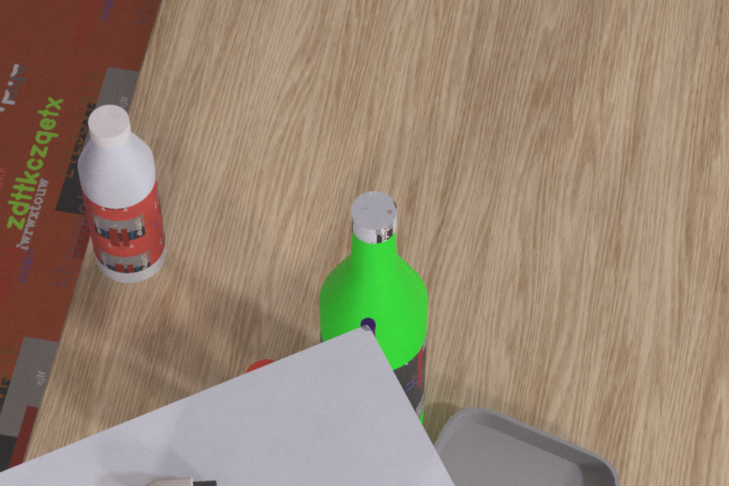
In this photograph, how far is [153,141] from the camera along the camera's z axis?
186.4 cm

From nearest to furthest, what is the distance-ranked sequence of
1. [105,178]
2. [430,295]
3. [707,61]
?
[105,178] < [430,295] < [707,61]

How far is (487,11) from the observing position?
6.352 feet

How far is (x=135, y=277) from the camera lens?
5.858 feet

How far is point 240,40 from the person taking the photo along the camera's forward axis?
191.9cm

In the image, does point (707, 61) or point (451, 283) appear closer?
point (451, 283)

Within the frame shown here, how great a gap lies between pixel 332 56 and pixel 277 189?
0.142 meters

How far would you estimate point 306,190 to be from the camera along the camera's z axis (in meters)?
1.838

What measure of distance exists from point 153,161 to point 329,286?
22.0 cm

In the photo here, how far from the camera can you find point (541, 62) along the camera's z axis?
190.7 cm

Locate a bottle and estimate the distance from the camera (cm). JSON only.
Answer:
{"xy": [121, 198], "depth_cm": 168.9}

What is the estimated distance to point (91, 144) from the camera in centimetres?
167.1

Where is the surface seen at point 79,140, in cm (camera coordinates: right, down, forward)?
(-33.3, -12.0, 263.2)

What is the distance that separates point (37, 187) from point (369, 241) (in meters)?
1.187

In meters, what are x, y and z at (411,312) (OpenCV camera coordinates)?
(0.032, 0.048, 1.544)

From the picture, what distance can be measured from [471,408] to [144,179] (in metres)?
0.300

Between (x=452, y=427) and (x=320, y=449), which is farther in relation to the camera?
(x=452, y=427)

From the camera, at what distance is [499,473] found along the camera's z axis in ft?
5.573
